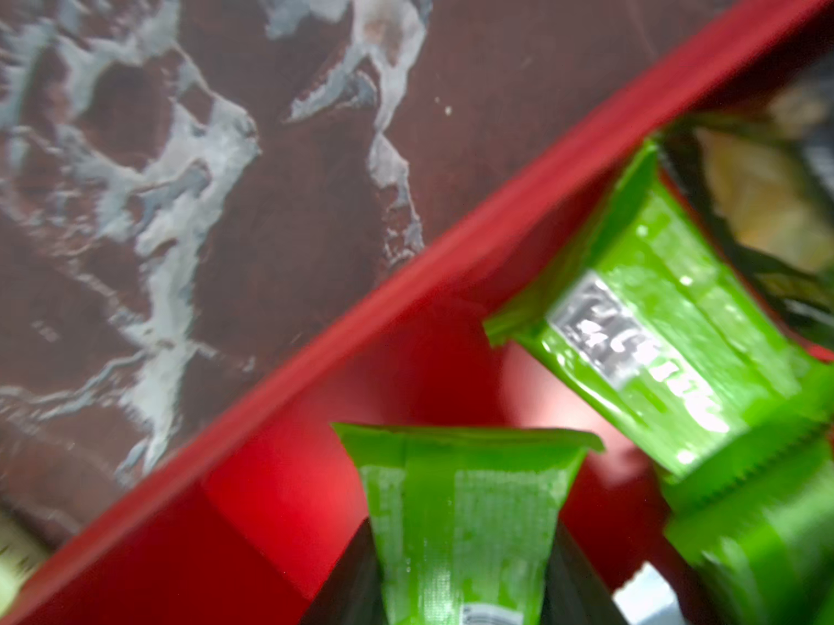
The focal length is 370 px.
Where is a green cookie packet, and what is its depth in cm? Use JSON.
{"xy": [762, 543], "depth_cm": 9.5}
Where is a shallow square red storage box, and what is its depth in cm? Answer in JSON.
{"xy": [195, 573], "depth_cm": 10.6}
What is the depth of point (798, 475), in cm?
9.7
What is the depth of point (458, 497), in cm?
7.3
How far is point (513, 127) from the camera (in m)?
0.092
